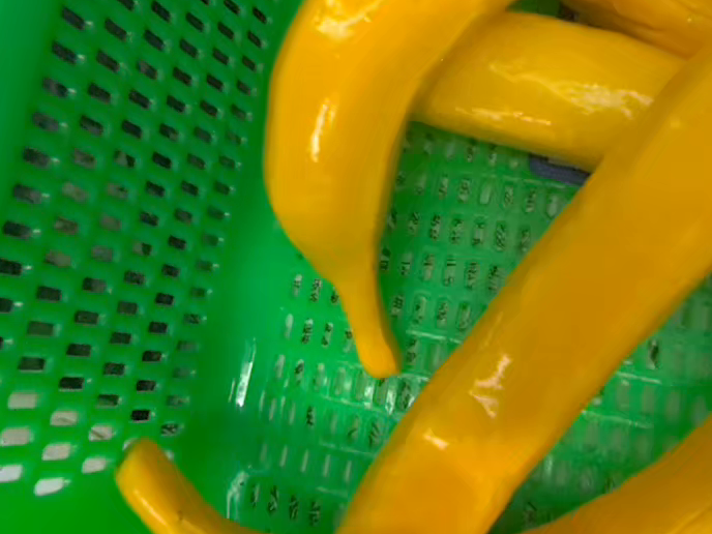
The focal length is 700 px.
From the viewpoint of this photo, the spot at 95,363 is 17.2 cm away.
As the crow flies, the spot at 111,329 to the spot at 176,340 is 2.4 cm.
From the lens, the spot at 176,340 is about 19.5 cm away.
Of the spot at 111,329 and the spot at 361,470, the camera is farther from the spot at 361,470.
Comparing how far the spot at 65,152 and the spot at 249,0 are from the camera, the farther is the spot at 249,0.
